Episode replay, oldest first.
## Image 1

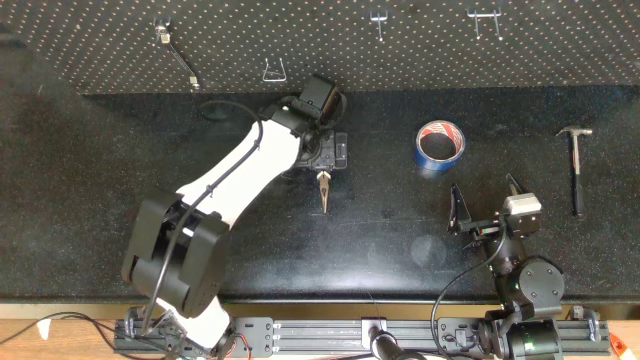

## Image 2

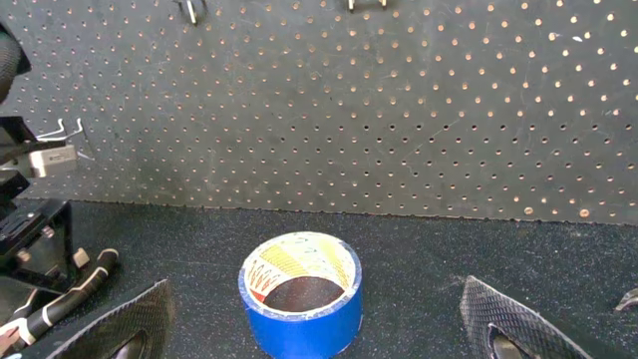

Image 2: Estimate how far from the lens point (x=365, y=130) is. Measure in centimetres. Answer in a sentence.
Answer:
Along the camera's viewing axis, point (x=365, y=130) is 33.3 centimetres out.
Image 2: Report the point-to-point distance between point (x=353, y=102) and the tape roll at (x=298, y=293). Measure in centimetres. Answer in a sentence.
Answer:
The vector from point (x=353, y=102) to the tape roll at (x=298, y=293) has a length of 18.8 centimetres.
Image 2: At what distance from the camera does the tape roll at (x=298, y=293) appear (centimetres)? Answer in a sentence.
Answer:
From the lens, the tape roll at (x=298, y=293) is about 28.7 centimetres away.
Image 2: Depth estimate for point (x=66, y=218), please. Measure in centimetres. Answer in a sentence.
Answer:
Relative to the camera, point (x=66, y=218) sits at a depth of 26.4 centimetres.
